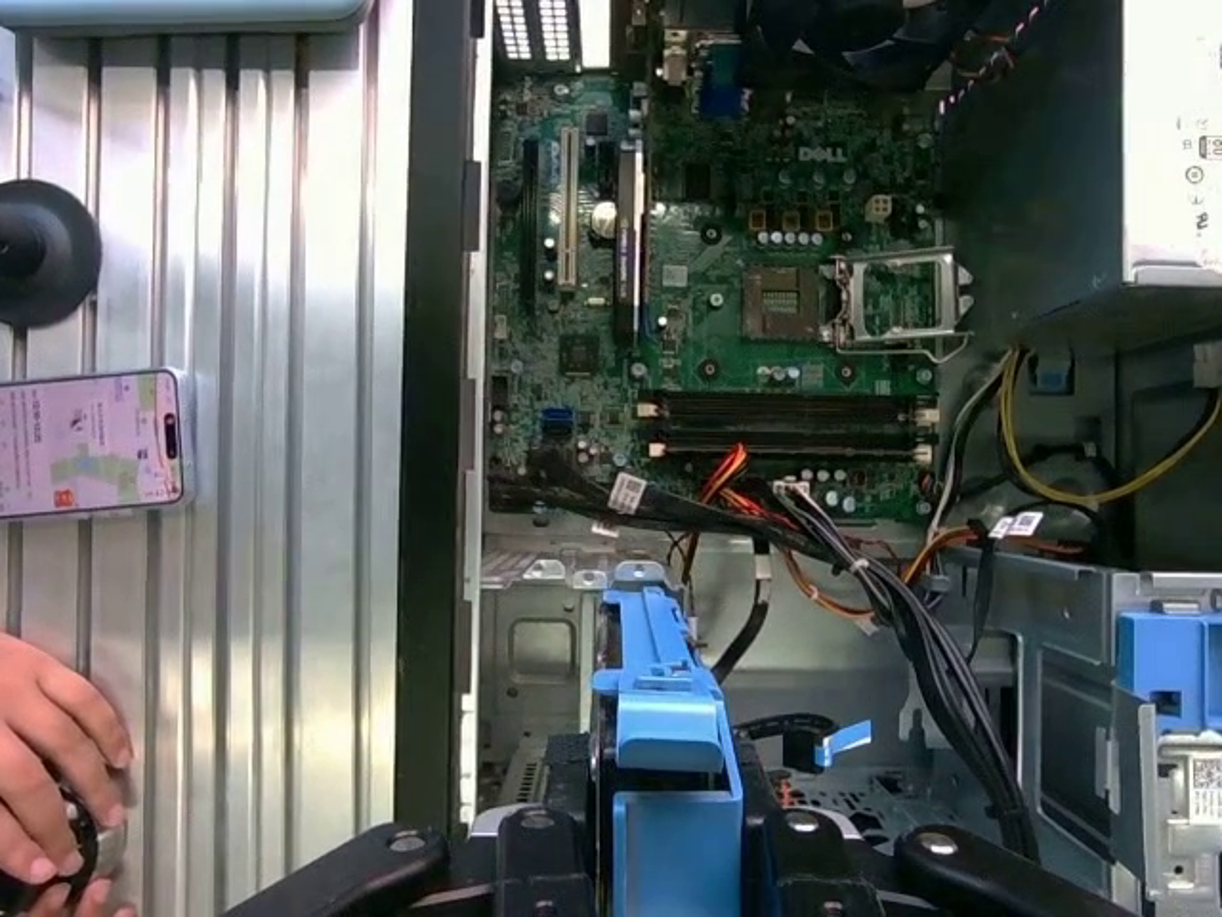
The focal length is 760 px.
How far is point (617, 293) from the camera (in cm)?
40.7
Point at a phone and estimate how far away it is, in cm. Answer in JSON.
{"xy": [86, 446], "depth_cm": 41.9}
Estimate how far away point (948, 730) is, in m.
0.305
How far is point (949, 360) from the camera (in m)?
0.426
